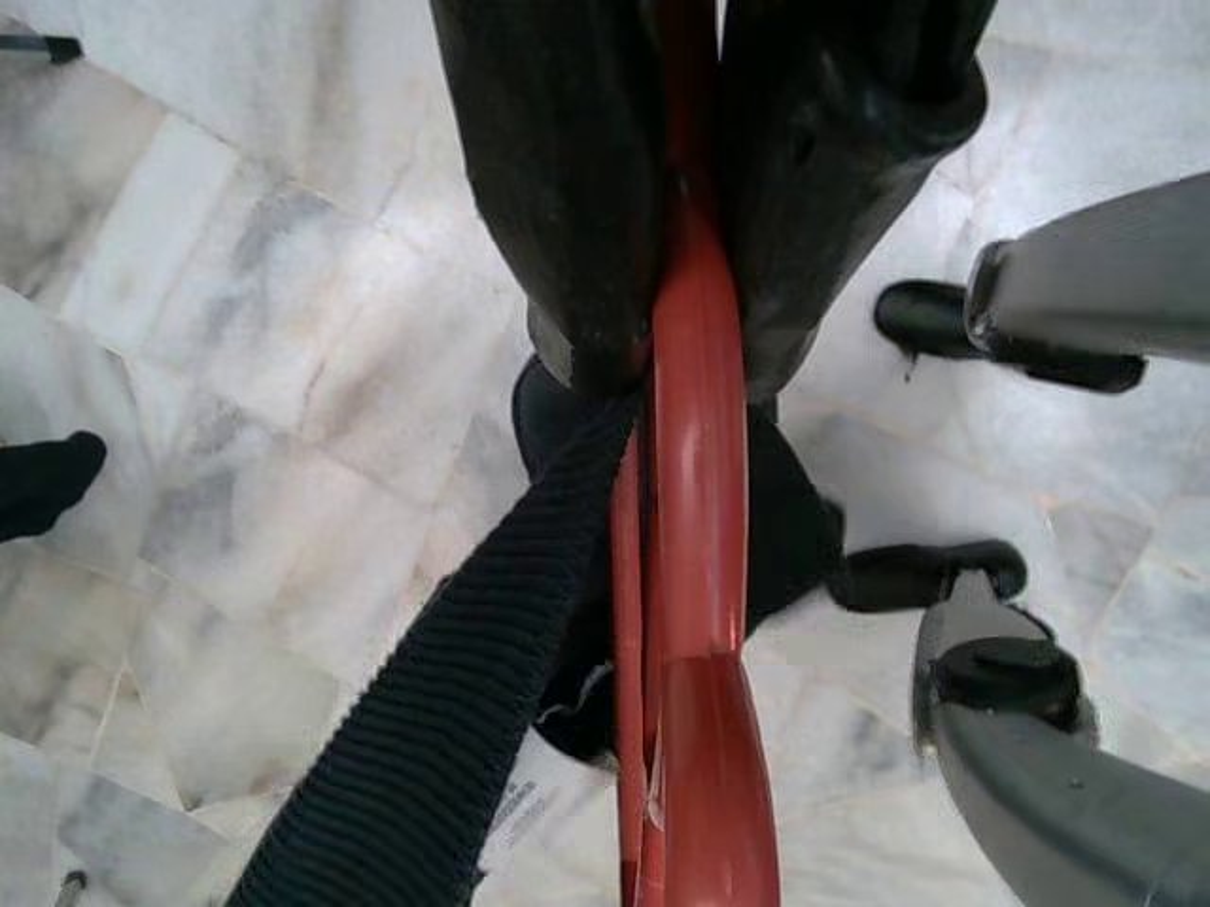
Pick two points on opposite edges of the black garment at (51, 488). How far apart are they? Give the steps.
True span ≈ 9.3 cm
Endpoints: (42, 443), (58, 519)
Span in the image = sqrt((58 - 42)^2 + (519 - 443)^2) = 78 px
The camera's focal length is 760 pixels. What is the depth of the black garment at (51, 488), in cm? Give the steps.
Depth = focal length * true span / span in the image = 760 * 9.3 / 78 = 90.6 cm
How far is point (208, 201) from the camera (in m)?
0.868
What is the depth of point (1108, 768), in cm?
30.7
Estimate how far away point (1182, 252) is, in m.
0.283
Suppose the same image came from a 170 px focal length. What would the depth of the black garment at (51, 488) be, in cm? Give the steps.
Depth = focal length * true span / span in the image = 170 * 9.3 / 78 = 20.3 cm
